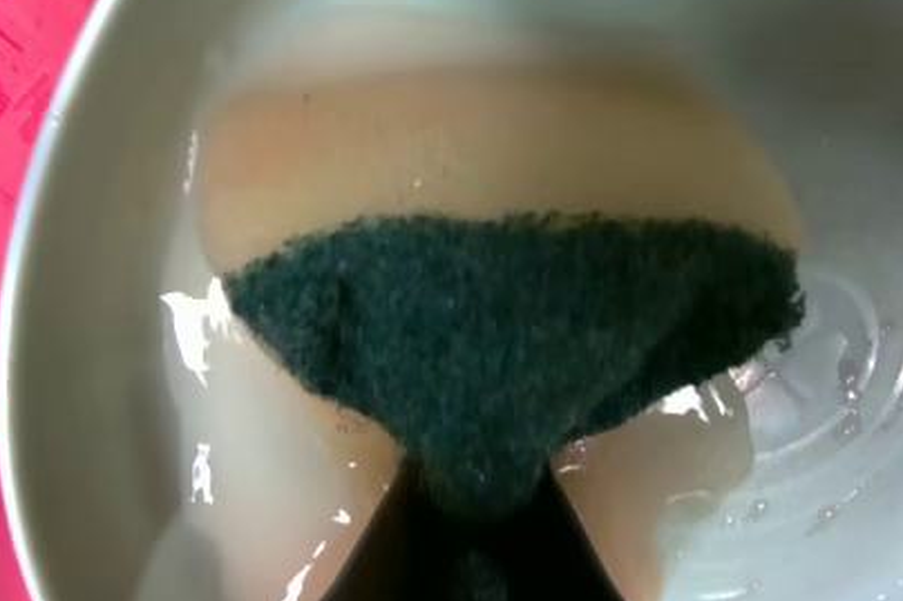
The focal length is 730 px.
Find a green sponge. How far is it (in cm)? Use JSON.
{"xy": [640, 318], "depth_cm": 8.9}
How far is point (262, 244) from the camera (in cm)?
8.1
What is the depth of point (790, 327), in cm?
10.3
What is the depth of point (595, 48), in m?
0.082
